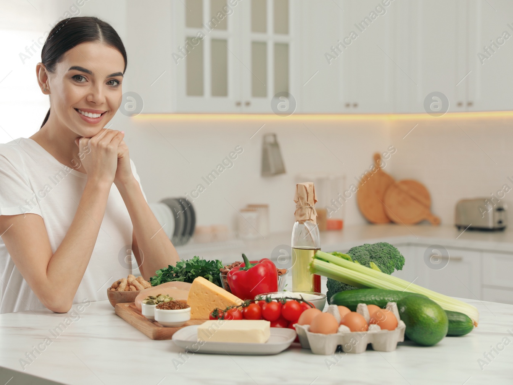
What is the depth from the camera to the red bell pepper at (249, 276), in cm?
132.8
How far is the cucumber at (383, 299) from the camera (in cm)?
117.7
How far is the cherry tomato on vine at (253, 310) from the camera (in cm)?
115.5
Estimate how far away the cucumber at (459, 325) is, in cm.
116.8
